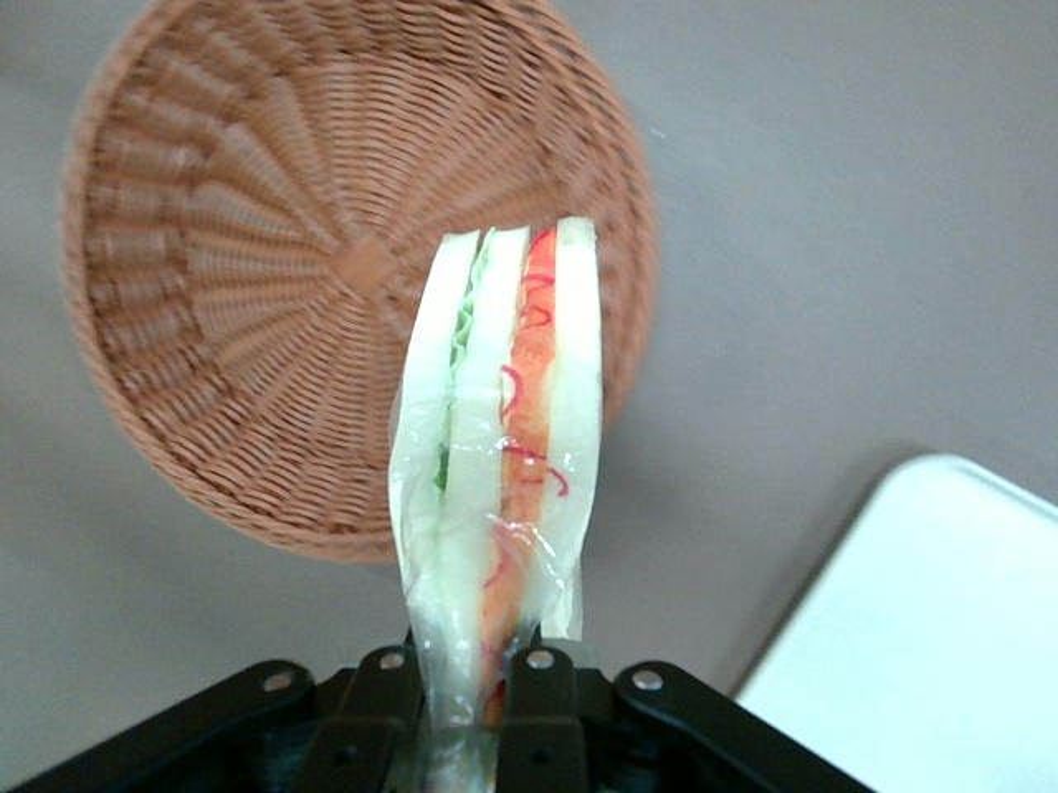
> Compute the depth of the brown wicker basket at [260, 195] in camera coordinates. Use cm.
34.5
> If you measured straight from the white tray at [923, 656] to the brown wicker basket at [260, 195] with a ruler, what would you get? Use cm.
44.3
